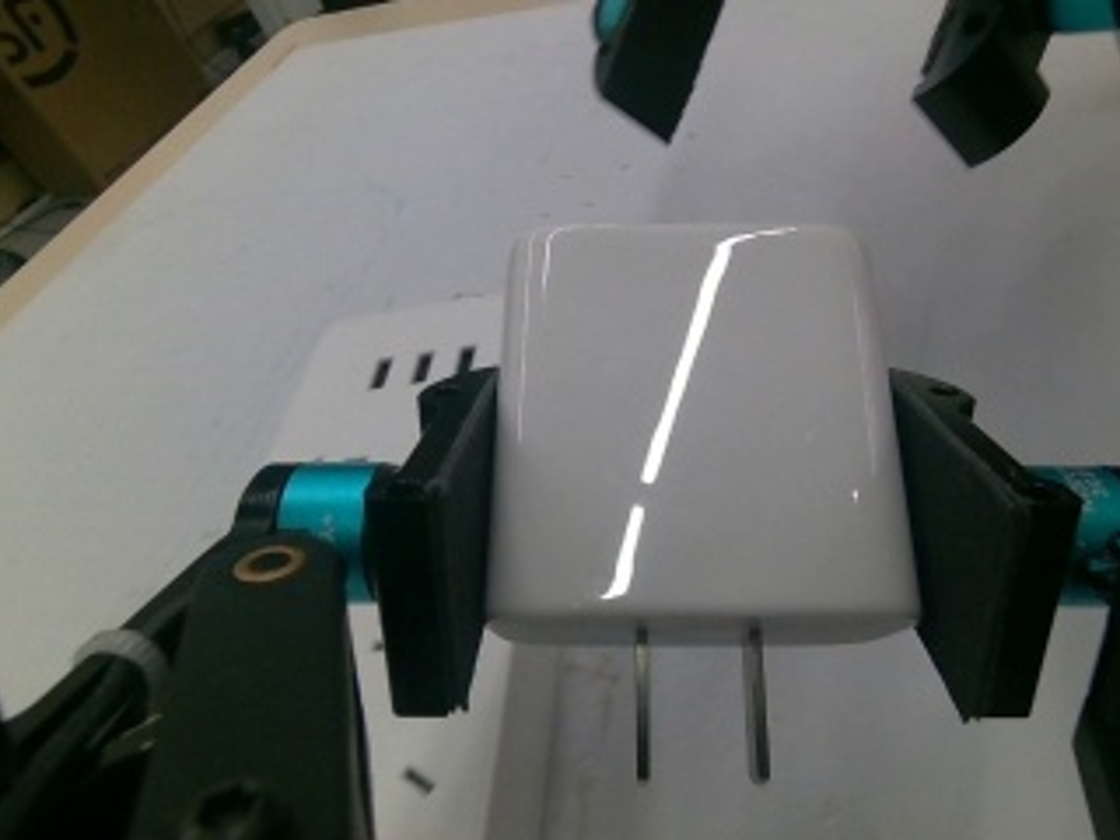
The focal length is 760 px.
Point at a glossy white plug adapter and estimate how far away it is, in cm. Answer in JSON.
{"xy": [698, 526], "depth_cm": 8.5}
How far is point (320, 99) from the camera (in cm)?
47.3
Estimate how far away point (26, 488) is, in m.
0.291
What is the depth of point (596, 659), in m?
0.189
